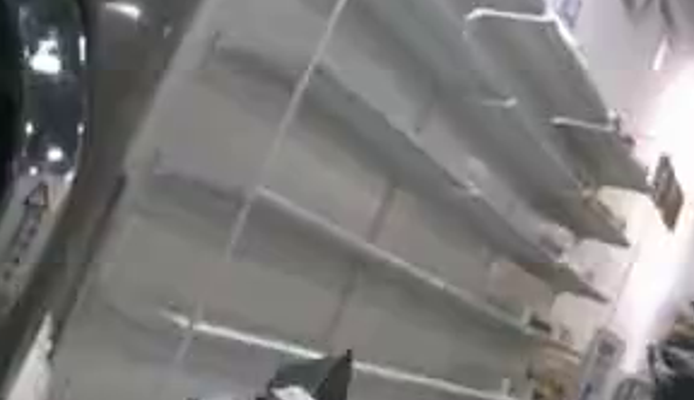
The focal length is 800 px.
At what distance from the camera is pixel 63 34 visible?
73.3cm

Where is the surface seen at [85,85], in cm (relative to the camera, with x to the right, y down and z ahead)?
(-23.1, -10.3, 75.8)

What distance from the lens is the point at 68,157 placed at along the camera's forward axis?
2.482 ft

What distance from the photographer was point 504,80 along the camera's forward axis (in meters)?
2.864

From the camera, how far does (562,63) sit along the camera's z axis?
9.128ft

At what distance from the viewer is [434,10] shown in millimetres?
2305

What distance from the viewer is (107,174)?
81.9cm

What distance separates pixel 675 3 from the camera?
4.376 meters

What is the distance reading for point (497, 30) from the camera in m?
2.627

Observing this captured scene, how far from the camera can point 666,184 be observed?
515.4 centimetres
